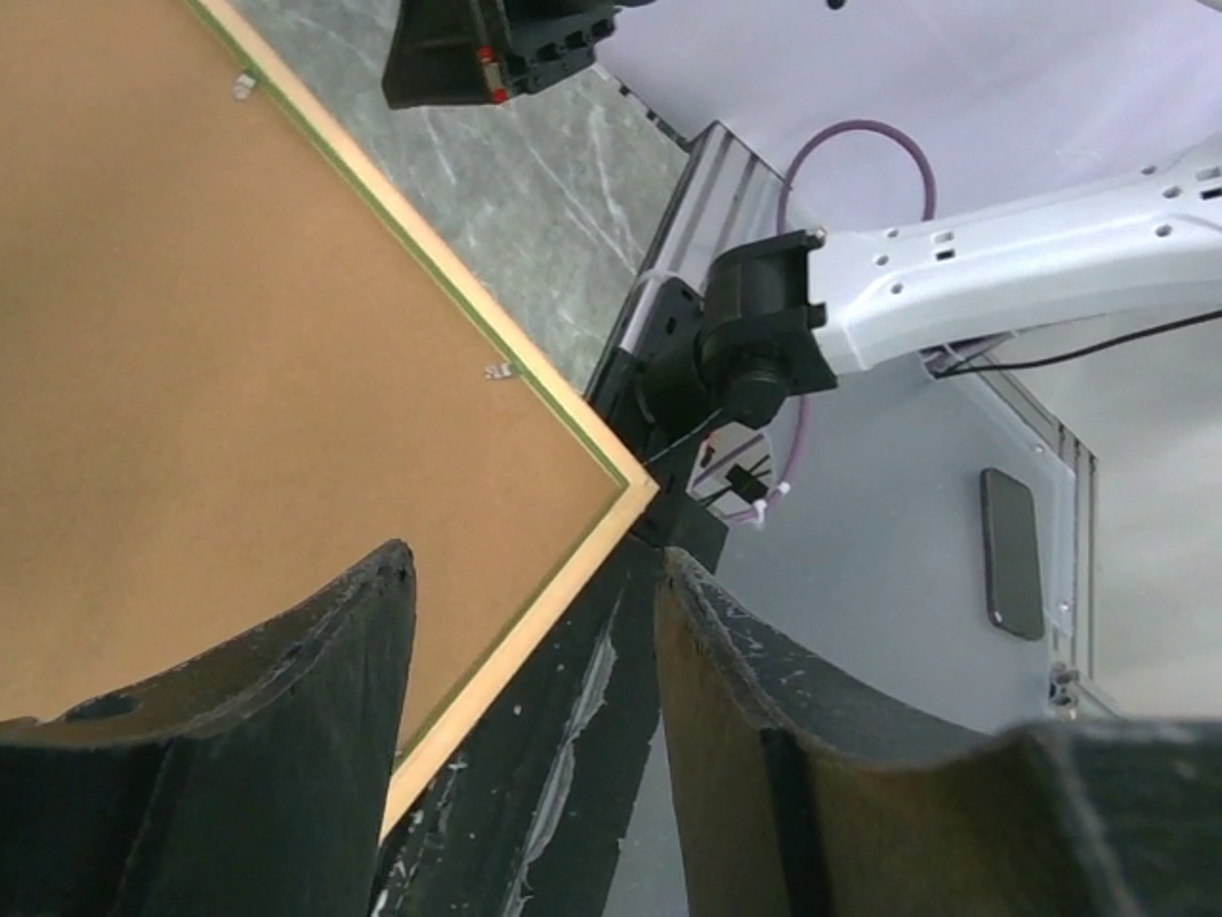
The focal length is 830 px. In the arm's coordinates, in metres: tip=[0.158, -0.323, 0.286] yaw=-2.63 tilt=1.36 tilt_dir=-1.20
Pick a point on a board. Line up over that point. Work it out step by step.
Board: pixel (105, 325)
Going straight down, the gripper lands at: (227, 718)
Error right in the picture ≈ -0.083 m
Error up in the picture ≈ 0.167 m
Picture right, in the arm's axes = (cos(yaw), sin(yaw)) = (cos(-2.63), sin(-2.63)) = (-0.872, -0.490)
Picture up, in the arm's axes = (-sin(yaw), cos(yaw)) = (0.490, -0.872)
Move = error right × picture right + error up × picture up = -0.083 × (-0.872, -0.490) + 0.167 × (0.490, -0.872) = (0.154, -0.105) m
Target = tip + move = (0.158, -0.323) + (0.154, -0.105) = (0.312, -0.428) m
Length of the move = √(0.154² + (-0.105)²) = 0.186 m
Already lined up (within 0.02 m)? 0.186 ≥ 0.02, so no
